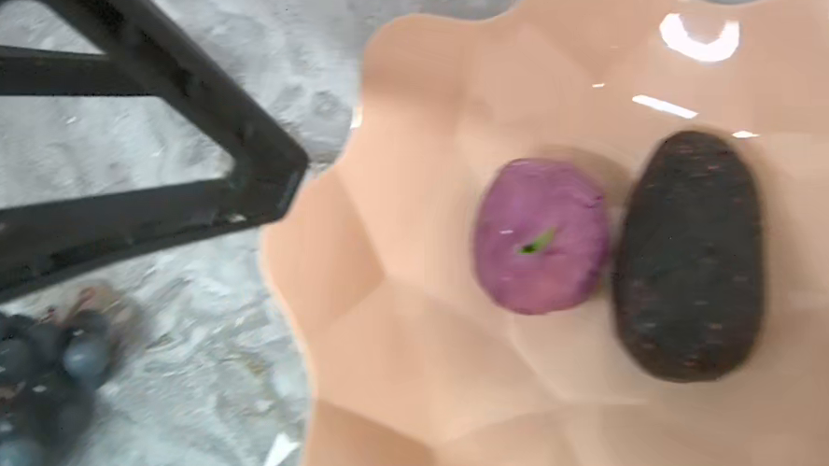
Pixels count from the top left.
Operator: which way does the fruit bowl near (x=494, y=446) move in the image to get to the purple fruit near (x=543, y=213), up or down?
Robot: up
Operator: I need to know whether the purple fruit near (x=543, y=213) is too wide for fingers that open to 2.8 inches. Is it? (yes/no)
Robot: No.
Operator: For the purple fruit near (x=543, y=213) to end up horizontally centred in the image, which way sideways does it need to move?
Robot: left
